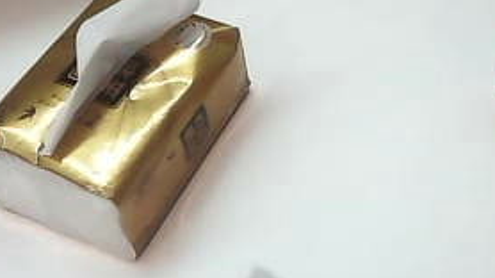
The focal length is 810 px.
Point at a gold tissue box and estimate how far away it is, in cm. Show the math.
Position in the image: (127, 157)
Endpoints: (40, 221), (159, 37)
Size in the image = √((159 − 40)² + (221 − 37)²) = 219 px
True size ≈ 12.1 cm
Depth = focal length × true size ÷ size in the image = 810 × 12.1 ÷ 219 = 44.8 cm
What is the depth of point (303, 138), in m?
0.49
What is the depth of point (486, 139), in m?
0.49
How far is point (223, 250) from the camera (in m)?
0.44
